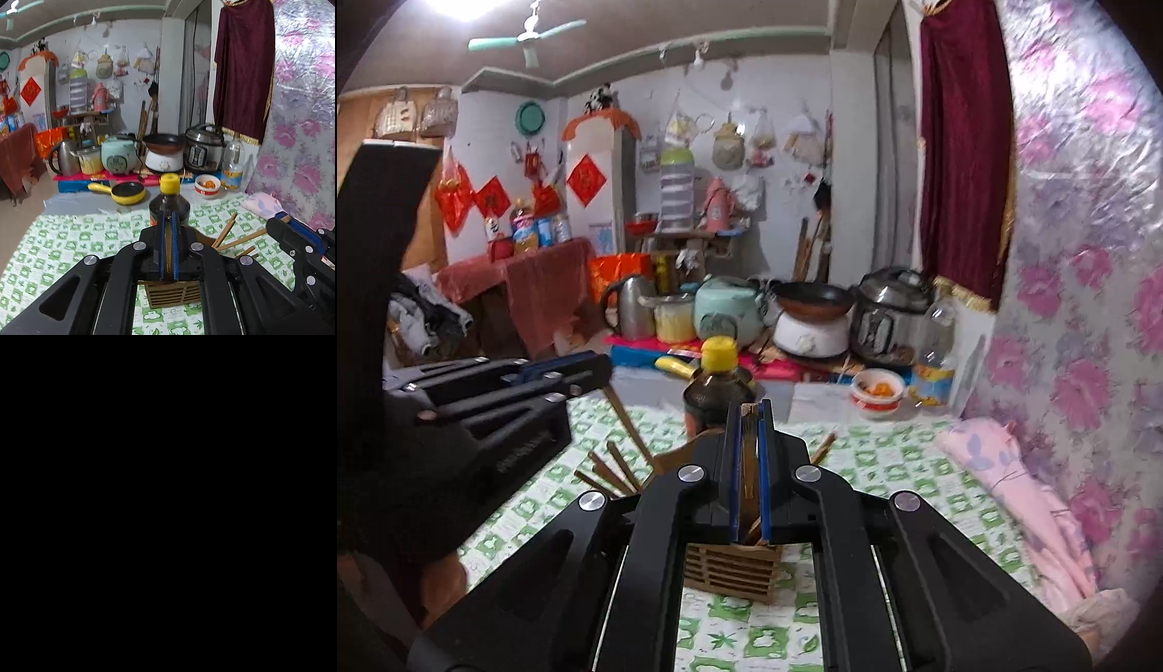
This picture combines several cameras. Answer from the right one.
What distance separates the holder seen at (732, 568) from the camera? Somewhere near 9.6 inches.
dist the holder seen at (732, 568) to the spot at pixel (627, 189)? About 103.8 inches apart.
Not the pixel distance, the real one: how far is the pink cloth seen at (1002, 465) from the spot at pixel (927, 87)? Roughly 43.0 inches.
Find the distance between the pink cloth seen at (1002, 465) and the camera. Its depth is about 14.2 inches.
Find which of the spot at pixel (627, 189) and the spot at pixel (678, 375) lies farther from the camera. The farther one is the spot at pixel (627, 189).
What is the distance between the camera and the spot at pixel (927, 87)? Close to 27.4 inches.
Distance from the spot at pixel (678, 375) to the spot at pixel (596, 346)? That's roughly 58.2 inches.
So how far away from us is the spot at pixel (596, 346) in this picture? The camera is 80.7 inches from the spot at pixel (596, 346).
